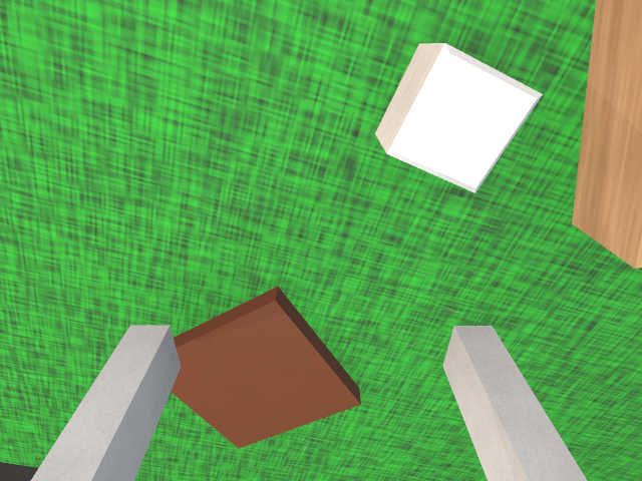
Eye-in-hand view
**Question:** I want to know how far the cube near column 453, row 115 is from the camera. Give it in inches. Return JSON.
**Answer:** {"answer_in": 3.2}

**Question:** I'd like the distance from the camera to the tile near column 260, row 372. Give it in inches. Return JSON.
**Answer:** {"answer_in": 5.8}

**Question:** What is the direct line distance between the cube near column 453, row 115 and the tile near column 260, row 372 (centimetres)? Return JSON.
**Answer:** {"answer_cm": 12.2}

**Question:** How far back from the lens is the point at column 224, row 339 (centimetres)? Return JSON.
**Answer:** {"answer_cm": 13.8}

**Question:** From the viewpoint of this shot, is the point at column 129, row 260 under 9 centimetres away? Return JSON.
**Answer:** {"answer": false}

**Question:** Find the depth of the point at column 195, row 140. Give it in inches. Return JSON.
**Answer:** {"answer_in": 4.3}

